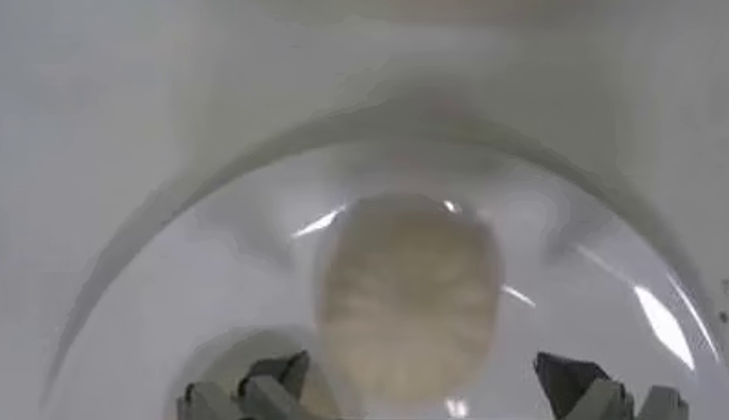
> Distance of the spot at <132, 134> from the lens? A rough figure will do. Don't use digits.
Two hundred eighty millimetres.
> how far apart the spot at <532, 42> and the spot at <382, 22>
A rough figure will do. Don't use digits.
Seventy-four millimetres.
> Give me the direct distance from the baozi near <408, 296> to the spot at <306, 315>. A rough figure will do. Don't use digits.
Forty-six millimetres.
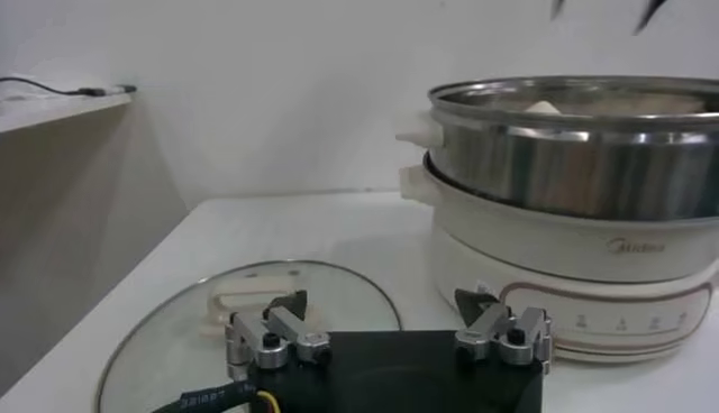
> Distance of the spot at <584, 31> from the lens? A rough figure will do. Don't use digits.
Six hundred eight millimetres.
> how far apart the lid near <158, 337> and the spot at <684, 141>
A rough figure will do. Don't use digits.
Four hundred seventy-six millimetres.
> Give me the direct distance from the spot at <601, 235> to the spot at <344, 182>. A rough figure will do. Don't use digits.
Five hundred three millimetres.
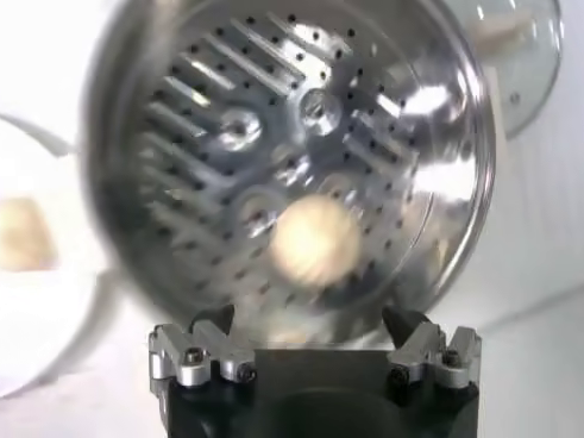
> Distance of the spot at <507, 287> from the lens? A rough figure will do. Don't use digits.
Five hundred ninety-one millimetres.
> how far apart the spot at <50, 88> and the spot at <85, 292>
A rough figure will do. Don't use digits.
Two hundred thirty-four millimetres.
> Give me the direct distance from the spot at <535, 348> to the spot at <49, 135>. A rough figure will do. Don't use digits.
Six hundred sixty-eight millimetres.
